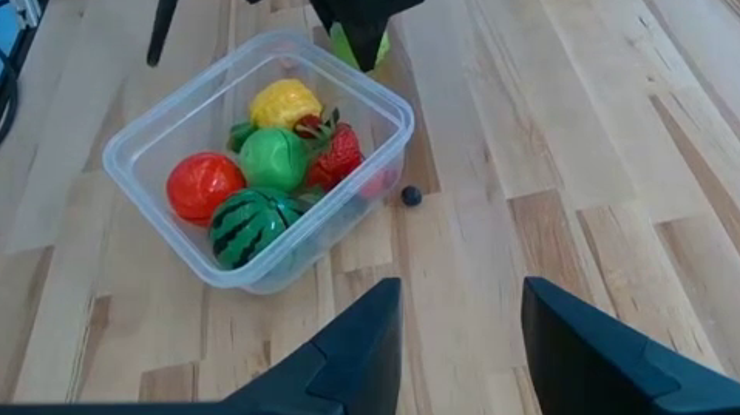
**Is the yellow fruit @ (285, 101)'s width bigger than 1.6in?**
Yes.

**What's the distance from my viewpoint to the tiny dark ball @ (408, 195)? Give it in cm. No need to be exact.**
38cm.

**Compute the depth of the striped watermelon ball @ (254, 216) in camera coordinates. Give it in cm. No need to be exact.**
32cm.

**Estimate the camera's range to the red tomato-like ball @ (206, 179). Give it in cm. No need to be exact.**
35cm.

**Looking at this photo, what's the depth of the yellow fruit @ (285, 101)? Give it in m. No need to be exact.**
0.39m.

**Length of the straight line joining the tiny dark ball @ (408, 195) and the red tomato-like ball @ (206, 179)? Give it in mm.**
144mm.

